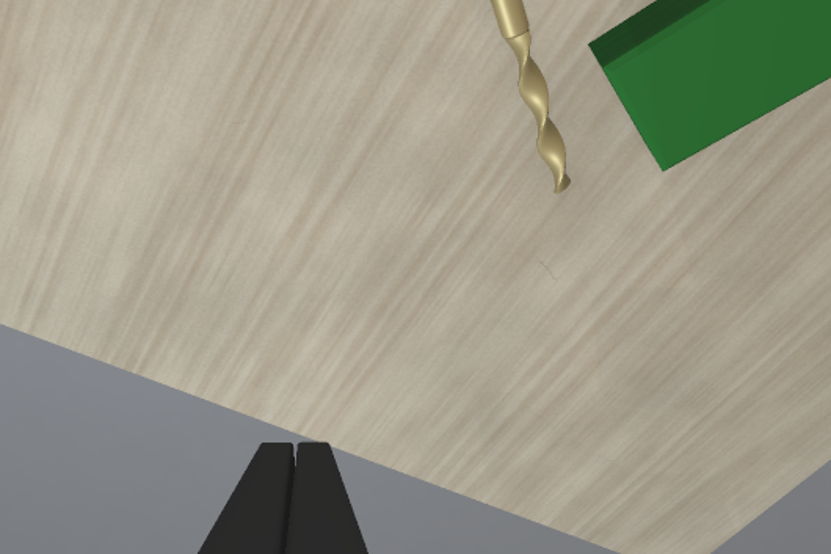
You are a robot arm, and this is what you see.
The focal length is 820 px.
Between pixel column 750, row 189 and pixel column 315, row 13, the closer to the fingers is pixel column 315, row 13.
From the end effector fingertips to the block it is 136 mm.
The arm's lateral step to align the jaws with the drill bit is 52 mm to the right.
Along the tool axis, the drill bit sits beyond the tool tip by 111 mm.
